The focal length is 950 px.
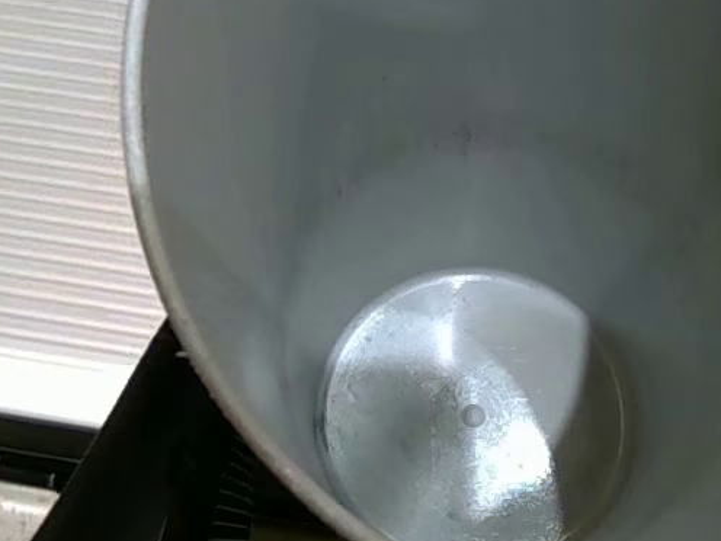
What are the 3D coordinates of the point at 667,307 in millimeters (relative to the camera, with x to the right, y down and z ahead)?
(45, 5, 133)

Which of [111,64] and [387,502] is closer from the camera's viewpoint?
[387,502]

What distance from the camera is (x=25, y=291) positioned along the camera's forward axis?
0.765 feet

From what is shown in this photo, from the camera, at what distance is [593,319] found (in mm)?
157

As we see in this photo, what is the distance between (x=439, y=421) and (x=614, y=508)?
3.2 cm

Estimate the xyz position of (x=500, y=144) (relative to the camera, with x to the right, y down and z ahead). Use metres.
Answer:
(0.021, -0.018, 0.137)

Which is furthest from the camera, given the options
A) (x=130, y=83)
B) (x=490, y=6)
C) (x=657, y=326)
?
(x=657, y=326)

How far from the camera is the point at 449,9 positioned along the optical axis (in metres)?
0.113

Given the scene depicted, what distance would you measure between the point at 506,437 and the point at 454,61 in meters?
0.063

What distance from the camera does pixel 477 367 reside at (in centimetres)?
16.0

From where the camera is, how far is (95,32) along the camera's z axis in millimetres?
260

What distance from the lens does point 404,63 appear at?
11.9 cm

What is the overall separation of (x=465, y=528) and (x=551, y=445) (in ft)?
0.065

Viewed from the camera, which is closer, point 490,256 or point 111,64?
point 490,256

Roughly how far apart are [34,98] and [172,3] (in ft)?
0.638

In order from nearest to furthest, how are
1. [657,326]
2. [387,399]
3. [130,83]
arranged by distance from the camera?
[130,83]
[657,326]
[387,399]

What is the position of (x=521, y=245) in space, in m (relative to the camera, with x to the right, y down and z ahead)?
(0.027, -0.004, 0.157)

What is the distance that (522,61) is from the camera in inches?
4.79

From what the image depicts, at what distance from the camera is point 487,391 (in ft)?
0.517

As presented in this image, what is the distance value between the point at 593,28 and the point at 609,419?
0.218ft

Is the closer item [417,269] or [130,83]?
[130,83]

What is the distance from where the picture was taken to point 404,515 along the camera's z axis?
5.77 inches
